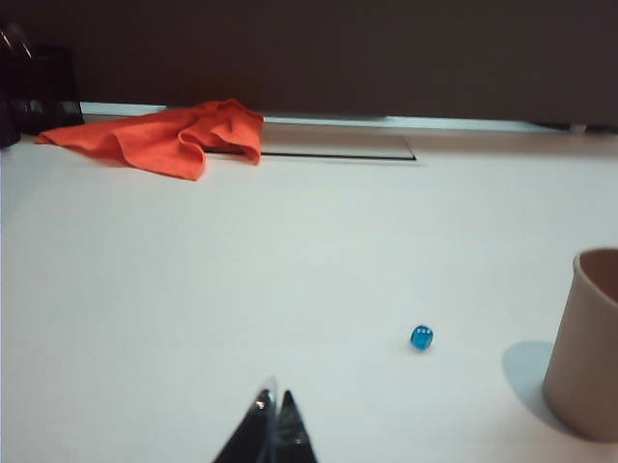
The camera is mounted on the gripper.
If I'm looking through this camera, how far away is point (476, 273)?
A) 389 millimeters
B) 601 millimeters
A
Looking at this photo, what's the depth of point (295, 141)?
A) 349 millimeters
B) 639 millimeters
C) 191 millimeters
B
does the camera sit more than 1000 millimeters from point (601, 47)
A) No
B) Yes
A
